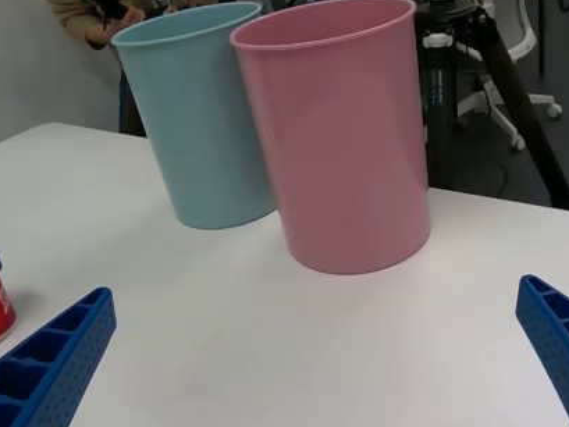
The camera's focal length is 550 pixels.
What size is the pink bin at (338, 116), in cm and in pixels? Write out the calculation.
Real size ≈ 26.5 cm
Opposite edges: (321, 2), (340, 273)
Size in pixels = √((340 − 321)² + (273 − 2)²) = 272 px
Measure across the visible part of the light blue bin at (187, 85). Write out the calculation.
Real size ≈ 24.6 cm
Opposite edges: (185, 12), (202, 227)
Size in pixels = √((202 − 185)² + (227 − 12)²) = 216 px
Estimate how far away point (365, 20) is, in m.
0.53
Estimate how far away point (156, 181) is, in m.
0.75
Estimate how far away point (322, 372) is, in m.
0.40
